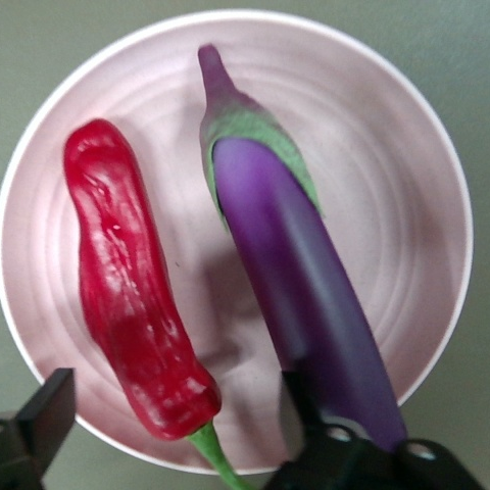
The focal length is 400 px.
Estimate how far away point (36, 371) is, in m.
0.173
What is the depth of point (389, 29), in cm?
17.1
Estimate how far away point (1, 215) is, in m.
0.159
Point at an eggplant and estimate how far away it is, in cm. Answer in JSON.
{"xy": [302, 276], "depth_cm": 13.4}
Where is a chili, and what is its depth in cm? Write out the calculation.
Pixel: (130, 296)
Edge pixels: (71, 135), (181, 437)
Apparent size = sqrt((181 - 71)**2 + (437 - 135)**2) = 321 px
Real size ~ 13.1 cm
Distance = focal length * real size / apparent size = 400 * 13.1 / 321 = 16.3 cm
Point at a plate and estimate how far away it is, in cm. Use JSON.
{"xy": [383, 153], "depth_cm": 16.9}
